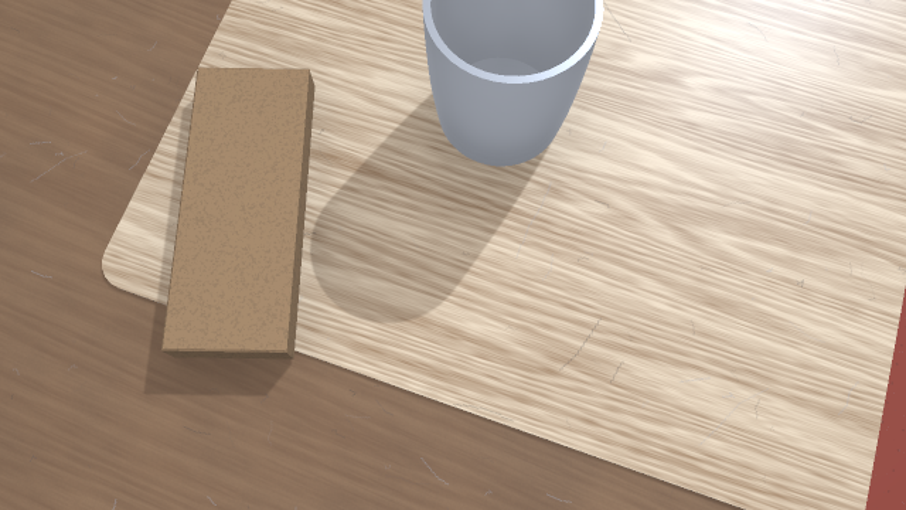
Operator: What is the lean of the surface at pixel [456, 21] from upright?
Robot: 3°.
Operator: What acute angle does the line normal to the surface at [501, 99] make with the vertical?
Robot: 89°.
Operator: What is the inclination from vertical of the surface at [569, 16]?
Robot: 2°.
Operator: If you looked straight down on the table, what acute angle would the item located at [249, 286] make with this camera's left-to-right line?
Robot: 89°.
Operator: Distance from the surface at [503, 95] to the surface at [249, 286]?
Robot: 5 inches.
